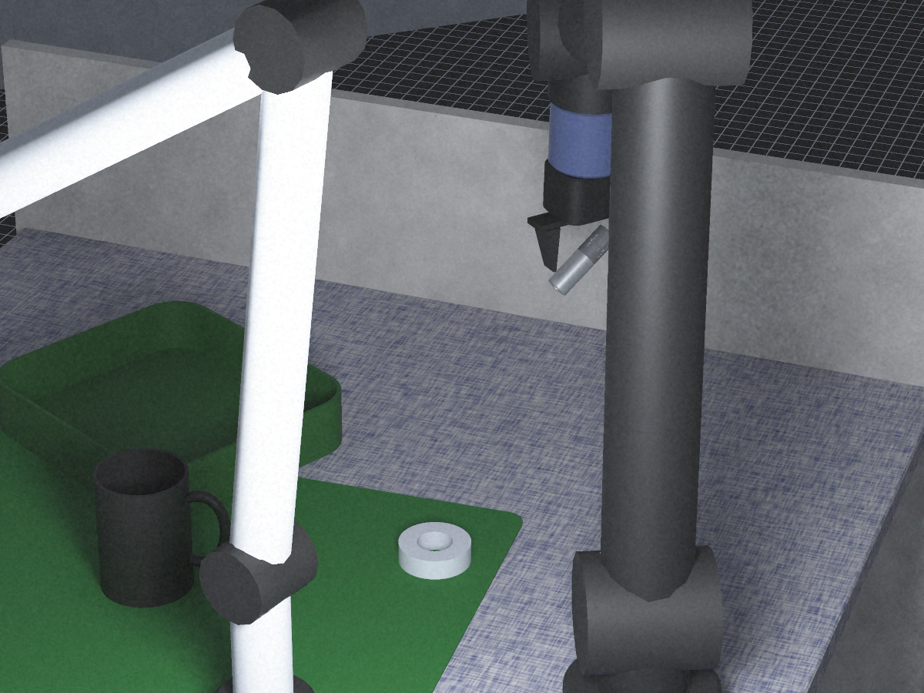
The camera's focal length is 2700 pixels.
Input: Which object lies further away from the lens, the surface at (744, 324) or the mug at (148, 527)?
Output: The surface at (744, 324) is farther.
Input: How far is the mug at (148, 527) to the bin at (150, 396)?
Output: About 0.38 meters apart.
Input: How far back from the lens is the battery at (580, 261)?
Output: It's 2.44 meters away.
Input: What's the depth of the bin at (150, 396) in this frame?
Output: The bin at (150, 396) sits about 2.66 meters away.
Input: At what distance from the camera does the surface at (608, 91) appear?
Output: About 2.33 meters from the camera.
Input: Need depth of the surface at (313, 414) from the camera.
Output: Estimated at 2.54 meters.
